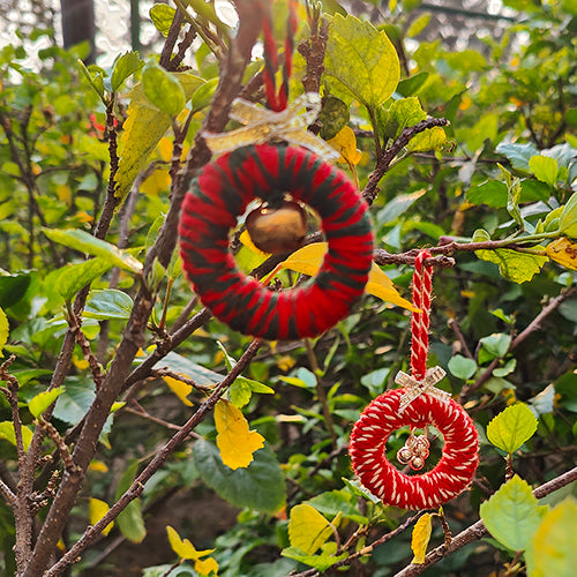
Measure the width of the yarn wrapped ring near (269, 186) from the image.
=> Around 0.071 meters.
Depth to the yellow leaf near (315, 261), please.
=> Around 0.360 meters.
